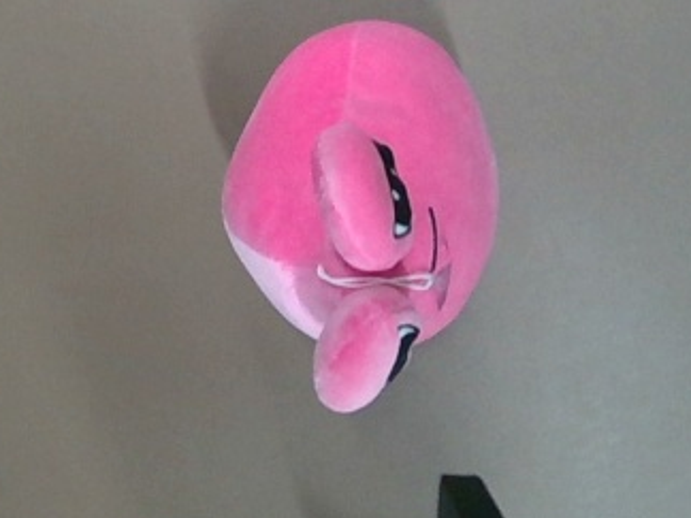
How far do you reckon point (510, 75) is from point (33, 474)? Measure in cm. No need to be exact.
Roughly 47 centimeters.
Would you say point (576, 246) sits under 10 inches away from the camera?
No
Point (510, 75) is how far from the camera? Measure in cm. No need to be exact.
It's about 51 centimeters away.
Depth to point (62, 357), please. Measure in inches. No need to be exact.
It's about 24 inches away.
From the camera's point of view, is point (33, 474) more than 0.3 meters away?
Yes
